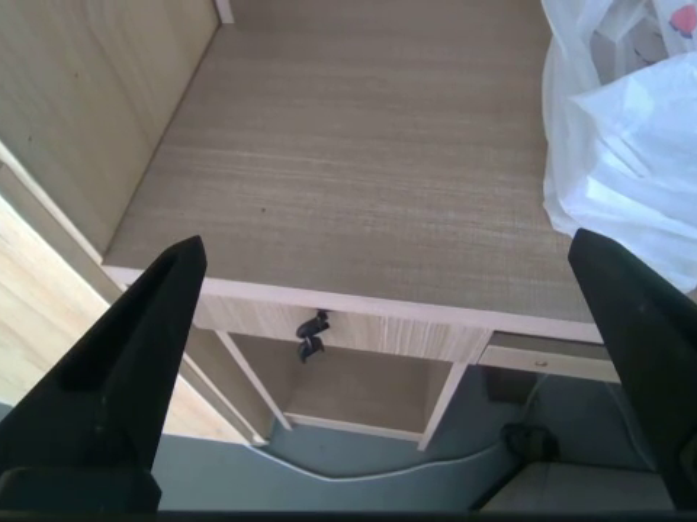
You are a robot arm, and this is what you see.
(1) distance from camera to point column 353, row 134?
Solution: 17.4 in
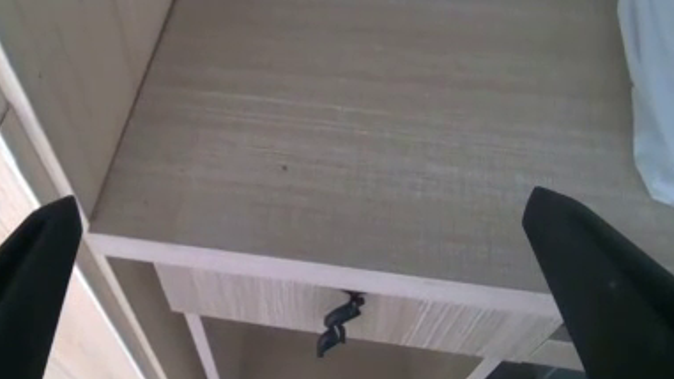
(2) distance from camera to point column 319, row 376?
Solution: 35.6 in
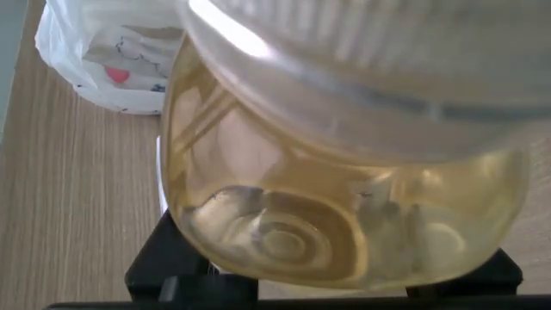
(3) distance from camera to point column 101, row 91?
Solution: 11.7 in
